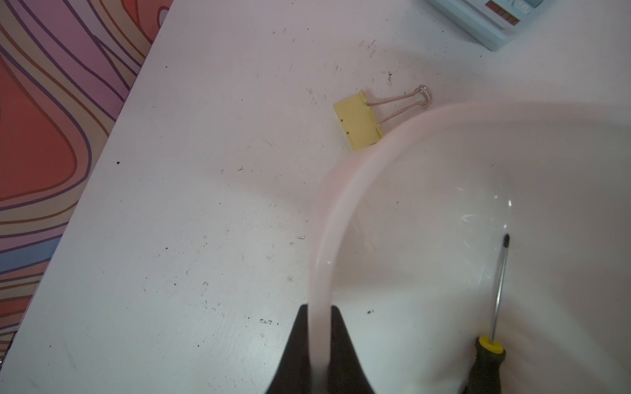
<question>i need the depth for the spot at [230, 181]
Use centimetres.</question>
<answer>24.4</answer>
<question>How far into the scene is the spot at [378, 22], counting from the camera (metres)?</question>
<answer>0.250</answer>
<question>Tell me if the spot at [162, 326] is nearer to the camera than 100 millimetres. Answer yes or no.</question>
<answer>No</answer>
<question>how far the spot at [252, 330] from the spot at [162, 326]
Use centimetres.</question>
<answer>9.7</answer>
